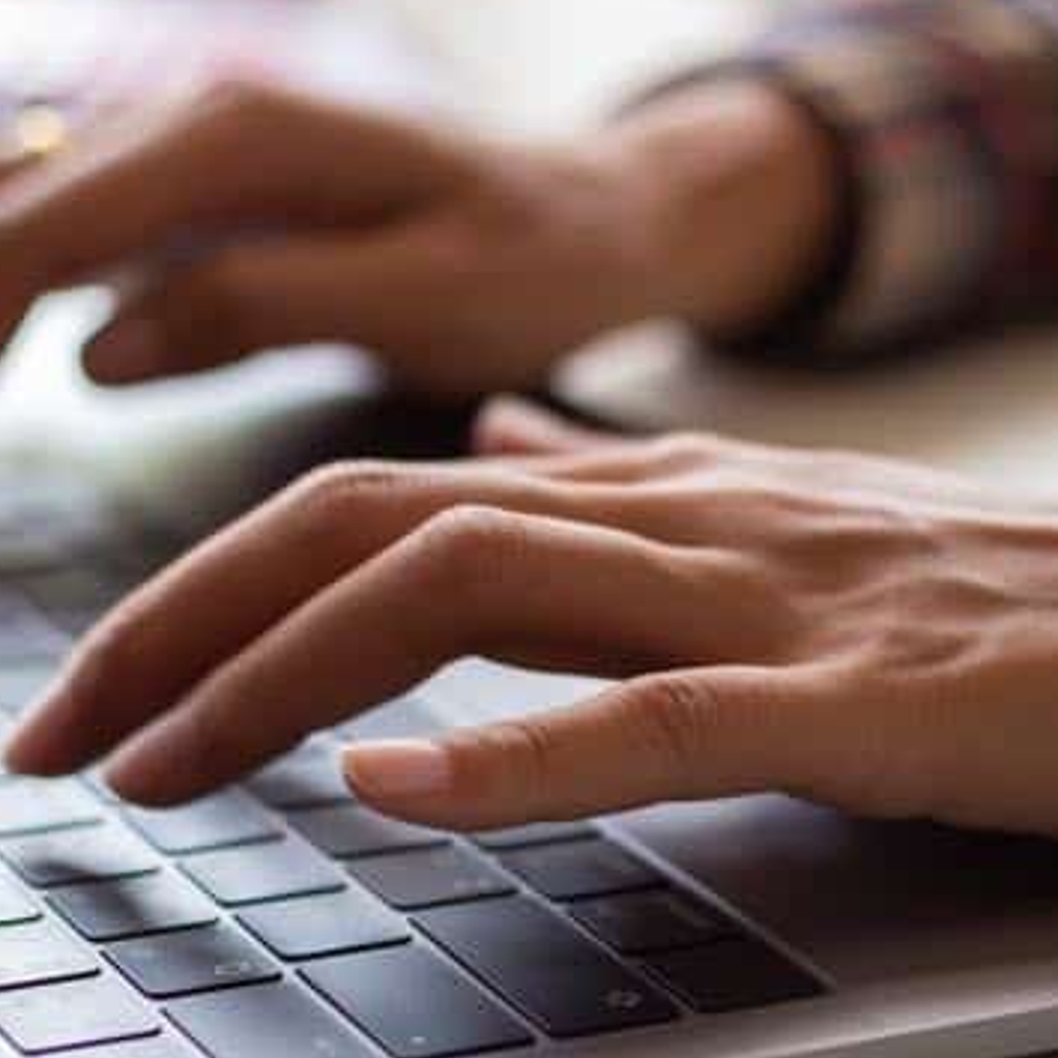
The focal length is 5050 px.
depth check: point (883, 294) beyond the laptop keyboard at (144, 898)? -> yes
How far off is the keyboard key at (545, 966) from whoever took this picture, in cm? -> about 61.2 cm
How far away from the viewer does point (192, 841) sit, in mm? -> about 645 mm
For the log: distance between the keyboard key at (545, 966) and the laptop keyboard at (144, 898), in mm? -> about 53 mm
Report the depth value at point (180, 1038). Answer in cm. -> about 58.9 cm
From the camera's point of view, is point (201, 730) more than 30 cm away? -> yes
